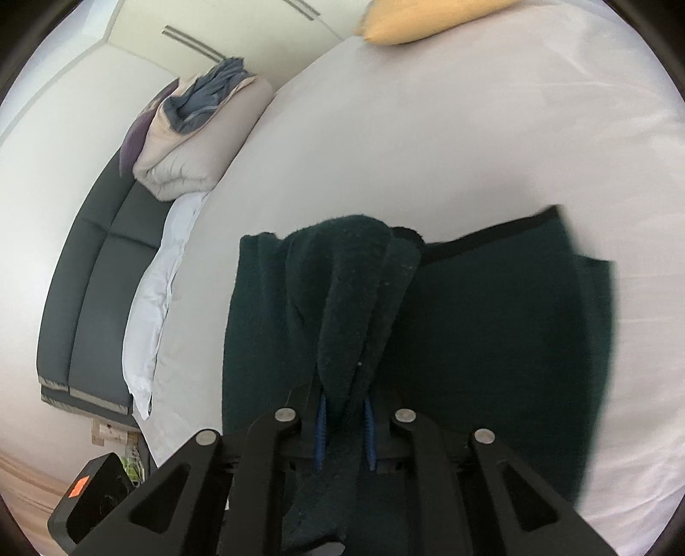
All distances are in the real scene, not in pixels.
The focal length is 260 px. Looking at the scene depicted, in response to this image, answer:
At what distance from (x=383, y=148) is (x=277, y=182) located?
9.64 inches

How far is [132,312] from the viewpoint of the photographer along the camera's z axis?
873 mm

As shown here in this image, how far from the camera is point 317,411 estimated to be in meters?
0.08

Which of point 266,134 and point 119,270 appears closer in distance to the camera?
point 266,134

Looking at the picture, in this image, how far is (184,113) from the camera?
727mm

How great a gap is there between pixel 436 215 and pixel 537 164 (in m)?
0.10

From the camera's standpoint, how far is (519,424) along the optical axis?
0.10 m

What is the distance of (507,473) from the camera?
0.170 feet

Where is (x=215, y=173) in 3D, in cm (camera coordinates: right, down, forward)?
(-53.2, -51.5, 92.3)

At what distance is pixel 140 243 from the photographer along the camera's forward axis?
3.674 ft

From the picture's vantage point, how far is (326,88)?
1.695ft

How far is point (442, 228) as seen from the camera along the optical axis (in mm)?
185

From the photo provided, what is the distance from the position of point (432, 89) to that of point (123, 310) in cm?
153.0

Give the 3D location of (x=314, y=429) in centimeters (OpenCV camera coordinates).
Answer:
(-0.9, 4.3, 7.7)

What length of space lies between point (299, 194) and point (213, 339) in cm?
27.1

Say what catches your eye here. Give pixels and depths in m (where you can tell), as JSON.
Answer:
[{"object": "dark bench", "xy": [94, 273]}, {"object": "sheet", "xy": [428, 128], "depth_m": 0.228}, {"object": "garment", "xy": [492, 324]}, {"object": "folded grey duvet", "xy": [197, 137], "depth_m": 0.817}]

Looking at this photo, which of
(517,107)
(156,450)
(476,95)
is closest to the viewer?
(517,107)

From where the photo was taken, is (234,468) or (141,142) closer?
(234,468)
